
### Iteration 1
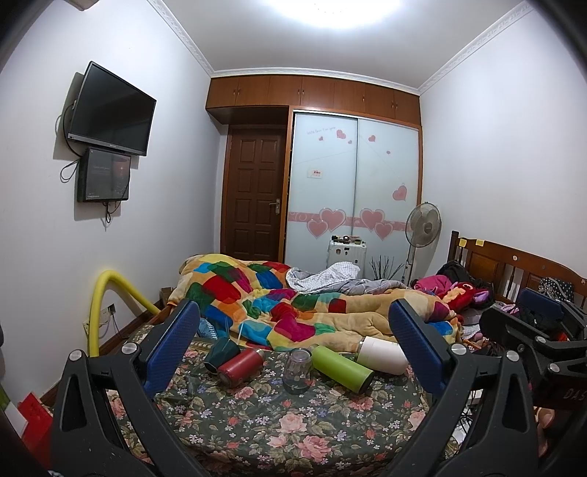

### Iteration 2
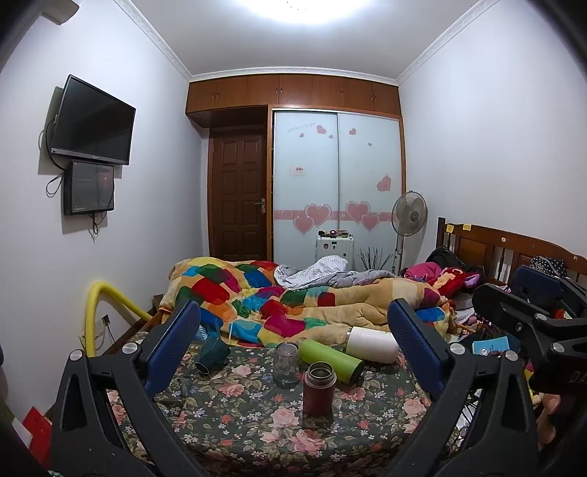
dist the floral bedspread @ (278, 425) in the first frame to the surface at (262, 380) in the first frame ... 14.4 cm.
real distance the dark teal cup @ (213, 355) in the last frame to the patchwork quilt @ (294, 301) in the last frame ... 60.3 cm.
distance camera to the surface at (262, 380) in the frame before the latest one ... 46.5 cm.
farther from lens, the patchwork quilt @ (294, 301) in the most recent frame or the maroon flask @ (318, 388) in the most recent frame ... The patchwork quilt.
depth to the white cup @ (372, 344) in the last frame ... 48.6 cm.
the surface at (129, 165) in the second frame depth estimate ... 133.2 cm.
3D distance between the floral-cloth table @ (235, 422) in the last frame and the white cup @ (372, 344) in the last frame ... 36.7 cm.
